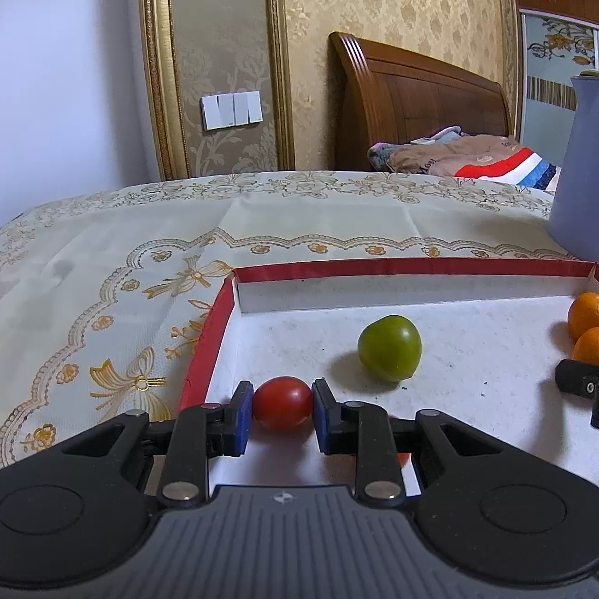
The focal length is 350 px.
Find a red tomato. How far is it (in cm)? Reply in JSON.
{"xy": [282, 403], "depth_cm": 13.3}
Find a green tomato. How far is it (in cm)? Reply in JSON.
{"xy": [388, 348], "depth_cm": 16.6}
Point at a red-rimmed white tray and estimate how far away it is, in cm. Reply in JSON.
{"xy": [212, 336], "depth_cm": 17.6}
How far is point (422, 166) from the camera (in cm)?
89.2
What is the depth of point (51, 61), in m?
0.50
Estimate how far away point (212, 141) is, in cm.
79.5
